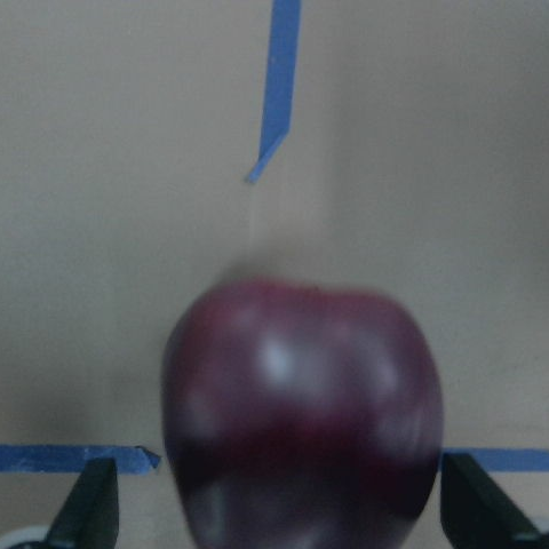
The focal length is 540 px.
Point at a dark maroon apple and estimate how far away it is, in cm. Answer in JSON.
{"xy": [303, 397], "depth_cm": 14.7}
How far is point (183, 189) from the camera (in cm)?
17.1
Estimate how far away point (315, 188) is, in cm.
17.8
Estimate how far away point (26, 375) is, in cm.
17.4
